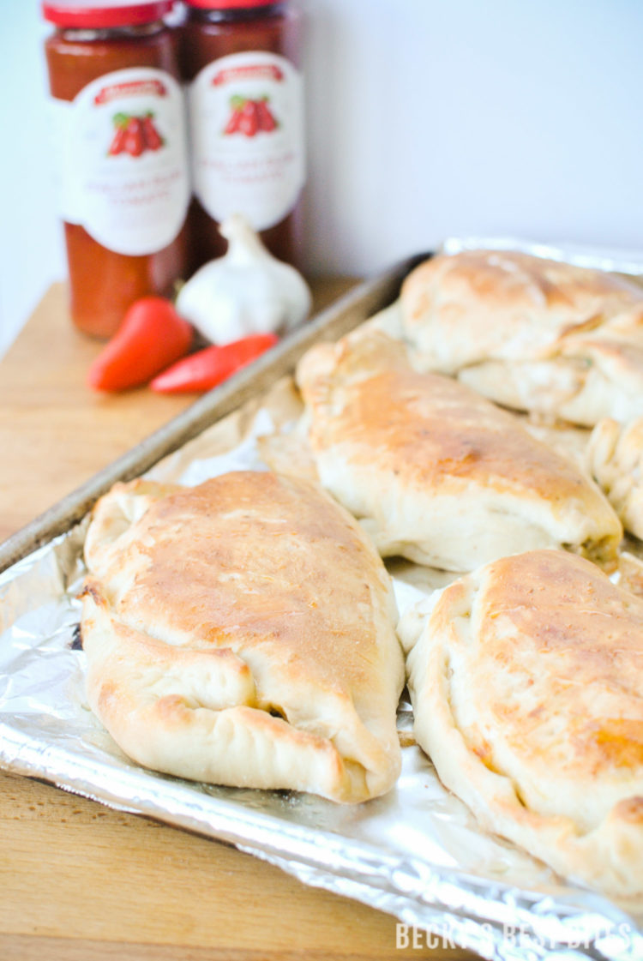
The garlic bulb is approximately 5.6cm in width.
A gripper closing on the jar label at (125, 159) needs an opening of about 5.4cm.
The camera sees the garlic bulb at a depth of 59.3cm.
